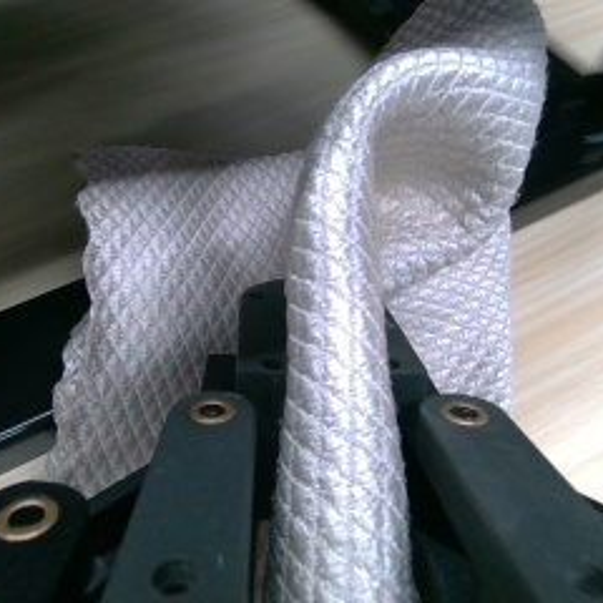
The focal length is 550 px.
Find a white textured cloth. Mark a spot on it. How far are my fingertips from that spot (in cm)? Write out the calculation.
Where the fingertips would meet: at (304, 338), depth ~ 11.4 cm
White textured cloth: at (413, 159), depth ~ 10.3 cm
Forward = object depth - fingertip depth = 10.3 - 11.4 = -1.1 cm
Right of the fingertips ~ 2.0 cm
Down from the fingertips ~ -3.4 cm
Distance = sqrt(forward**2 + right**2 + down**2) = sqrt((-1.1)**2 + 2.0**2 + (-3.4)**2) = 4.1 cm
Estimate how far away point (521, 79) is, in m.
0.096
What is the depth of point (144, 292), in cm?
10.8
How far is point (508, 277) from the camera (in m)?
0.115
